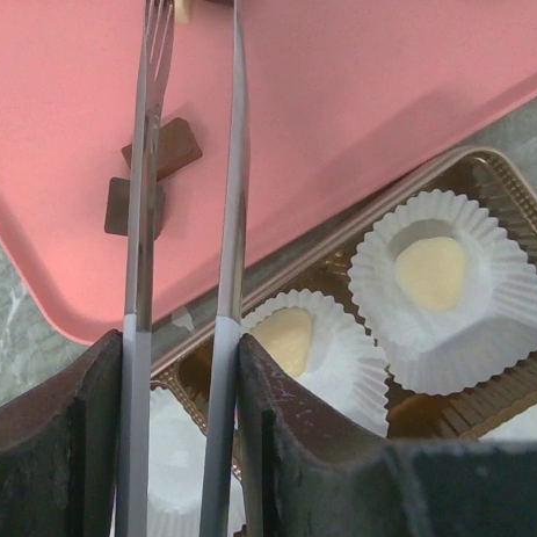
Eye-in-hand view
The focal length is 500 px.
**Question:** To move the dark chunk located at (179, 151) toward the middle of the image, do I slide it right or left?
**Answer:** Right.

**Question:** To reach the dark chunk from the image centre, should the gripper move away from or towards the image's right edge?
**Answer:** Away from.

